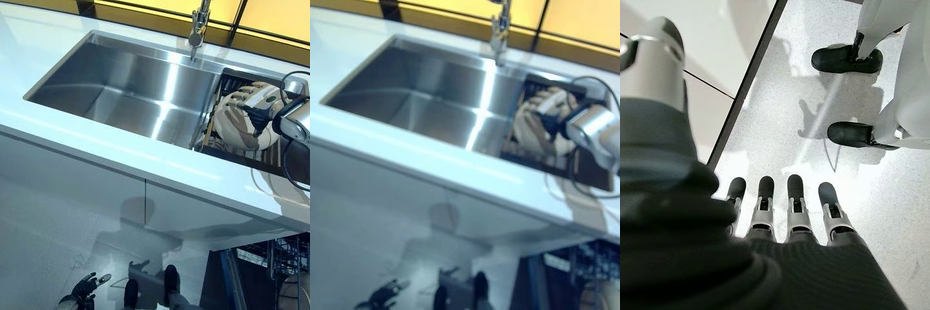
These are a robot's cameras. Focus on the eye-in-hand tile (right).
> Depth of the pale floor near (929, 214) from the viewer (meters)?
0.550 meters
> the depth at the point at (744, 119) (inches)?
24.2 inches
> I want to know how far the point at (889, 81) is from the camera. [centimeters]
56.8 centimeters
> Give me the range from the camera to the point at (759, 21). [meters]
0.528 meters
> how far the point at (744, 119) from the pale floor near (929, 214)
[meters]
0.561 meters
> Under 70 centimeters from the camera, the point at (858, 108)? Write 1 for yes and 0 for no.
1
